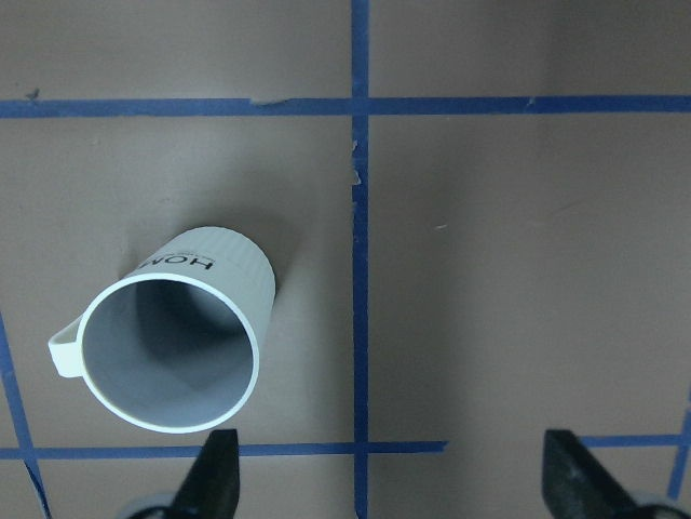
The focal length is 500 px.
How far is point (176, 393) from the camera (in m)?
0.27
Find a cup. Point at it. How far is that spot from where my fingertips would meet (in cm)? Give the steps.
Where the fingertips would meet: pixel (387, 441), depth ~ 16.0 cm
Cup: pixel (164, 346), depth ~ 29.9 cm
Forward = object depth - fingertip depth = 29.9 - 16.0 = 13.9 cm
Right of the fingertips ~ -12.2 cm
Down from the fingertips ~ -0.7 cm
Straight-line distance = sqrt(forward**2 + right**2 + down**2) = sqrt(13.9**2 + (-12.2)**2 + (-0.7)**2) = 18.5 cm
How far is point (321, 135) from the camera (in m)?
0.30
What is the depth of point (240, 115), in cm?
29.1
